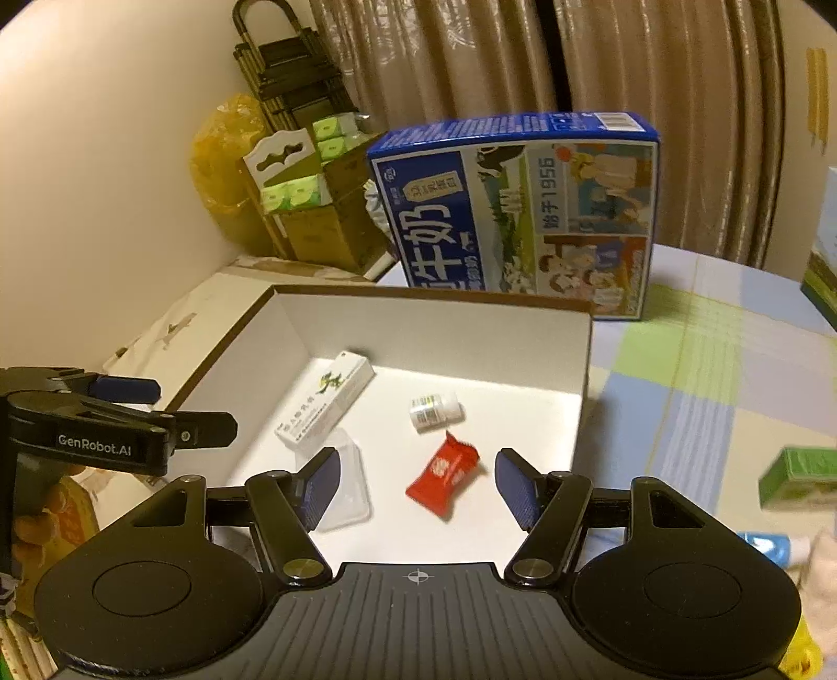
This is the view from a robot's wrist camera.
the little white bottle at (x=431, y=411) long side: 4.8 cm
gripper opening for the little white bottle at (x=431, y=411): 3.2 cm
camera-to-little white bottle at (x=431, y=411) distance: 36.4 cm
